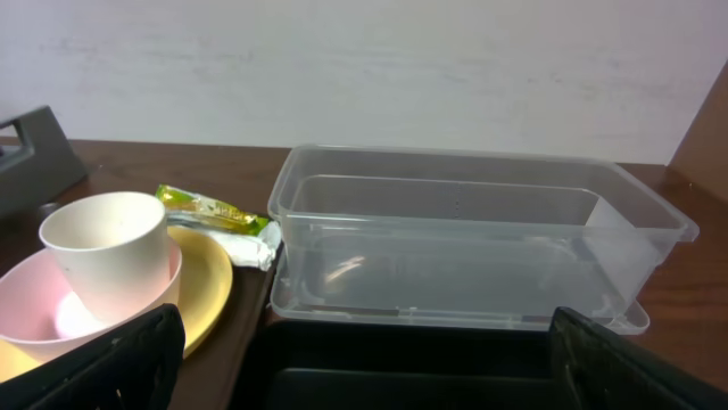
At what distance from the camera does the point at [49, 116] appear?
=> 442 mm
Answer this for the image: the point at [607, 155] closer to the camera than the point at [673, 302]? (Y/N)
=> N
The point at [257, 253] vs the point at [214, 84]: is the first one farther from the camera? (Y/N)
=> N
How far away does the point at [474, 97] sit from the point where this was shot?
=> 568 mm
